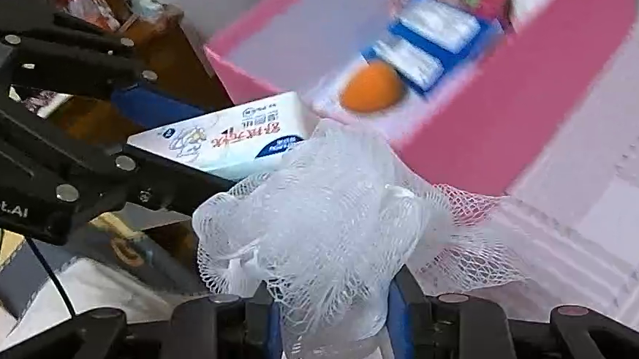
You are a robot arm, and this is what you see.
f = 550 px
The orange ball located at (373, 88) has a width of 5.1 cm.
